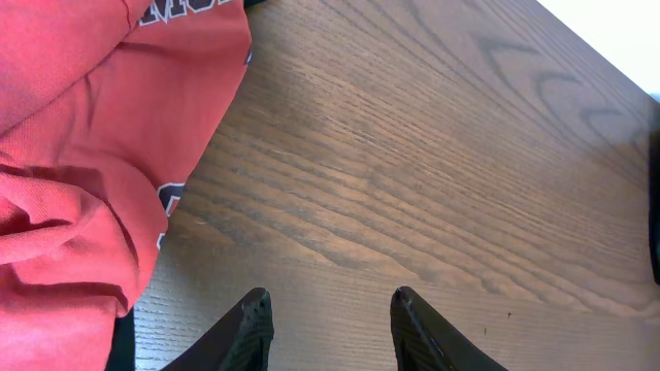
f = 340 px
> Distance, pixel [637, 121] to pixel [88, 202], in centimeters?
~68.8 centimeters
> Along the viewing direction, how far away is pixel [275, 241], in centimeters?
~23.3 centimeters
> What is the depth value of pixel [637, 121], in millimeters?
~508 millimeters
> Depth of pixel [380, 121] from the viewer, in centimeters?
~28.3 centimeters
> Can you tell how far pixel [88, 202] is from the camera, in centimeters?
~15.4 centimeters
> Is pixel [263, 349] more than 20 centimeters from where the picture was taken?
No
